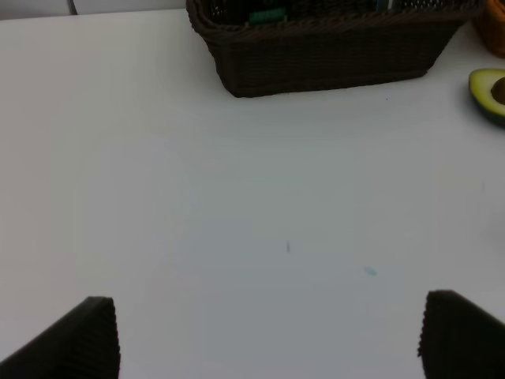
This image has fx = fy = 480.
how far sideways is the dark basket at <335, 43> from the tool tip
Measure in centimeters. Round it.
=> I'd say 8 cm right.
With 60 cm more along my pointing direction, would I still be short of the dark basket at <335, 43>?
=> no
